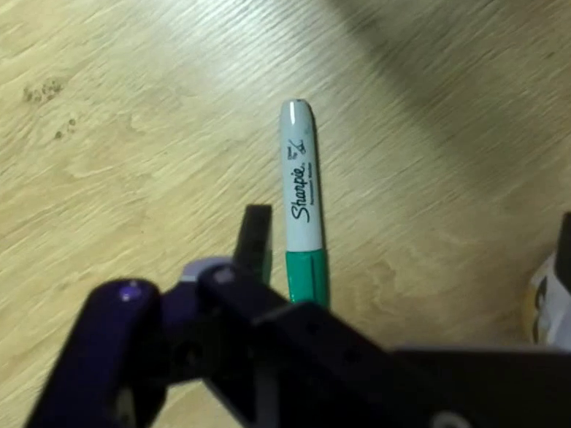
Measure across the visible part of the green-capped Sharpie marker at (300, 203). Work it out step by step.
Physical size ≈ 2.3 cm
Endpoints: (283, 205), (322, 202)
Size in the image = √((322 − 283)² + (205 − 202)²) = 39 px
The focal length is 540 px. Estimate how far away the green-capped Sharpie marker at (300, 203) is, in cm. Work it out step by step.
Distance from the camera = focal length × physical size ÷ size in the image = 540 × 2.3 ÷ 39 = 31.8 cm
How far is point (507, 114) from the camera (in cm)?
30.8
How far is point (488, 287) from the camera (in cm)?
31.7
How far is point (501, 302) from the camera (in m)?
0.317
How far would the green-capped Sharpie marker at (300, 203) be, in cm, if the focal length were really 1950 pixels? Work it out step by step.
Distance from the camera = focal length × physical size ÷ size in the image = 1950 × 2.3 ÷ 39 = 115.0 cm
